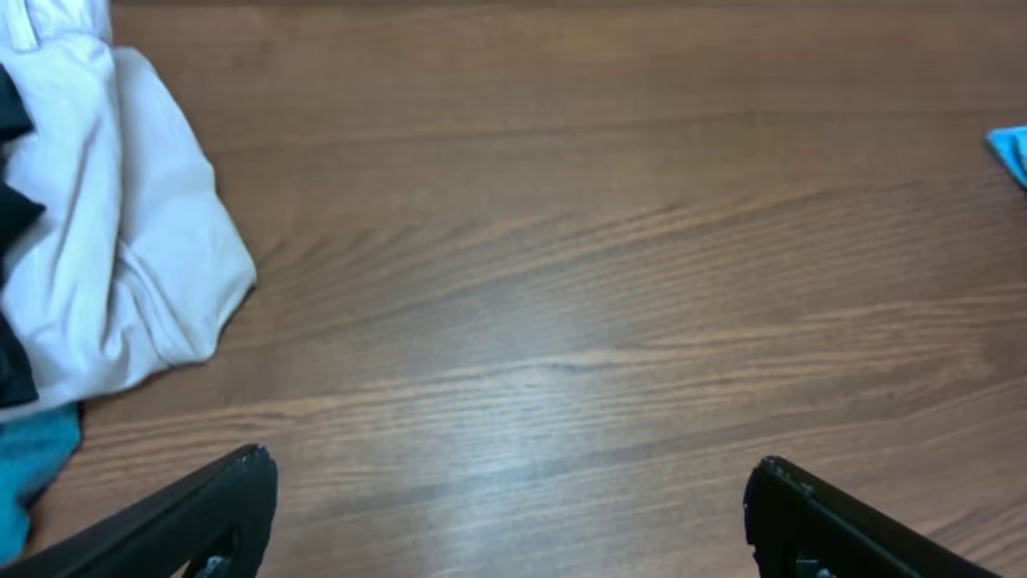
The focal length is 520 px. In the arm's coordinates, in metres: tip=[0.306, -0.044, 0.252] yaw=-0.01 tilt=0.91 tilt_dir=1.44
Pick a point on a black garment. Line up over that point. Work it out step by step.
Black garment: at (20, 211)
Where the gripper would land: (450, 521)
Offset right in the image ≈ -0.230 m
Offset up in the image ≈ 0.139 m
Image right, in the arm's axes = (cos(yaw), sin(yaw)) = (cos(-0.01), sin(-0.01)) = (1.000, -0.010)
Image up, in the arm's axes = (-sin(yaw), cos(yaw)) = (0.010, 1.000)
Move = offset right · image right + offset up · image up = -0.230 · (1.000, -0.010) + 0.139 · (0.010, 1.000) = (-0.229, 0.141) m
New position = tip + move = (0.306, -0.044) + (-0.229, 0.141) = (0.077, 0.097) m
Length of the move = √((-0.229)² + 0.141²) = 0.269 m
Lined up before moving (within 0.02 m)? 0.269 ≥ 0.02, so no
